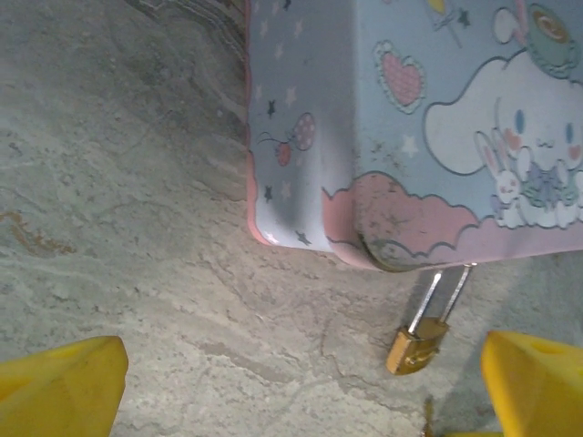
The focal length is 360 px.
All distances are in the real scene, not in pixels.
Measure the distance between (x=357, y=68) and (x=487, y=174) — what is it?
56 mm

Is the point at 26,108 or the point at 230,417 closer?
the point at 26,108

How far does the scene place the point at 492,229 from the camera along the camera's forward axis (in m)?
0.111

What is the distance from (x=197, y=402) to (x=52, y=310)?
6.3cm

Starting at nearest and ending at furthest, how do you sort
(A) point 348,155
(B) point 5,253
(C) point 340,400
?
(A) point 348,155
(B) point 5,253
(C) point 340,400

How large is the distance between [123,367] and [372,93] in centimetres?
9.5

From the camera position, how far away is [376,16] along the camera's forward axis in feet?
0.287

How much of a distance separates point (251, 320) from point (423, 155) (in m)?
0.097

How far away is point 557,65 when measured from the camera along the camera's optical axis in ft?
0.433

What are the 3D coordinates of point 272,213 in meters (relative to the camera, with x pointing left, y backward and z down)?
(0.008, -0.126, -0.002)

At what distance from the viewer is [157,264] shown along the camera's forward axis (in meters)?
0.132

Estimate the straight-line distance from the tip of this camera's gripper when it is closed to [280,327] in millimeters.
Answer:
66

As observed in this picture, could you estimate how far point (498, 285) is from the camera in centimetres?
24.0

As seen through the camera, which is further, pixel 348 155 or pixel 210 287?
pixel 210 287

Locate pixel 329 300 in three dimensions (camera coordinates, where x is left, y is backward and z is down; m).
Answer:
(-0.016, -0.171, 0.039)

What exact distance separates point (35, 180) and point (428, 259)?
123 mm

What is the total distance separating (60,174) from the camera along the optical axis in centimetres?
11.7

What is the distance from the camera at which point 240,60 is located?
0.148m

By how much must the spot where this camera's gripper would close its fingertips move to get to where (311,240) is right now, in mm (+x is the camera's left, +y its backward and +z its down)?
(-3, -14, -29)

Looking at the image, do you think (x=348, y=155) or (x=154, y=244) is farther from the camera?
(x=154, y=244)

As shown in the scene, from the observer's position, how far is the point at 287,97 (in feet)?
0.378

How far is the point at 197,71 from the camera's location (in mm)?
140

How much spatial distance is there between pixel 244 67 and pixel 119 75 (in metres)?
0.049

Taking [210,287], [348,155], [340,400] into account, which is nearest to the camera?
[348,155]

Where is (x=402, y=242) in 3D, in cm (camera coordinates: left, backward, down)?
(-2.7, -9.1, 0.6)

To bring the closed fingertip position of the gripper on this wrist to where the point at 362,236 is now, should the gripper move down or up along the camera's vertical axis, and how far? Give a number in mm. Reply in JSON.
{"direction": "up", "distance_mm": 31}

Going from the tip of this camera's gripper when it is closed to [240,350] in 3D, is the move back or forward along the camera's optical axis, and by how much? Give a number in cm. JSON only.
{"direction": "forward", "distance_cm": 5.5}
